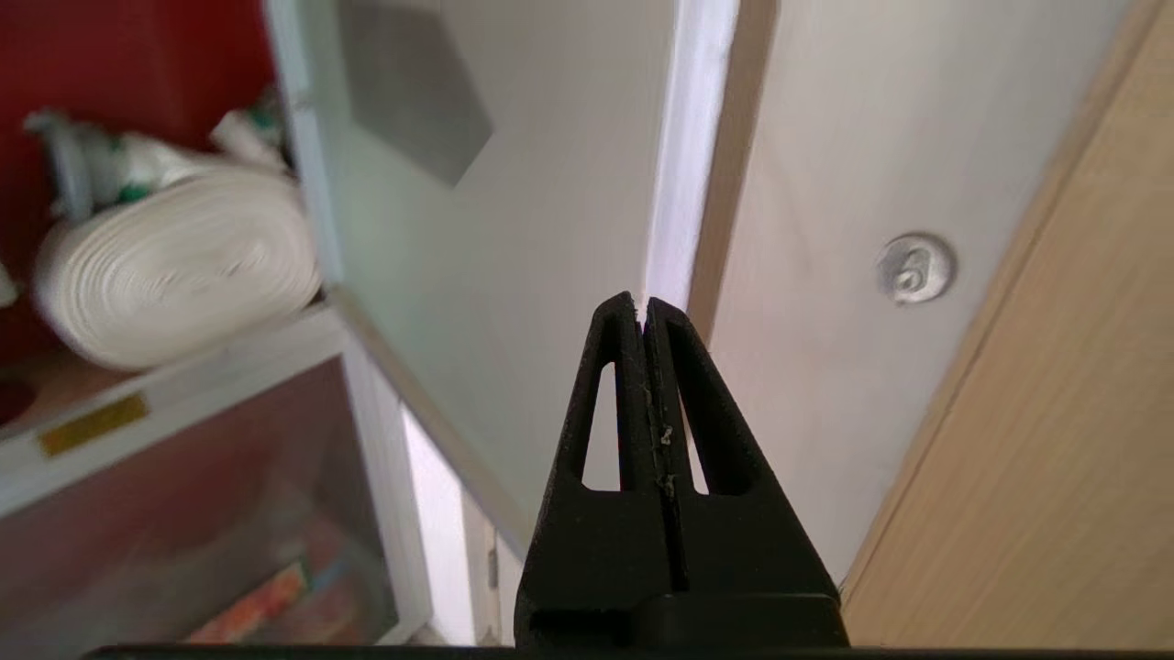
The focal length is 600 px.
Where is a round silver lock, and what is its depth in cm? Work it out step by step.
Location: (914, 262)
Endpoints: (912, 234), (920, 301)
Apparent span = sqrt((920 - 912)^2 + (301 - 234)^2) = 67 px
Physical span: about 4.9 cm
Distance = focal length * physical span / apparent span = 600 * 4.9 / 67 = 43.9 cm
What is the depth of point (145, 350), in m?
0.655
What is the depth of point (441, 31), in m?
0.405
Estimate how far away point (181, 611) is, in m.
0.788
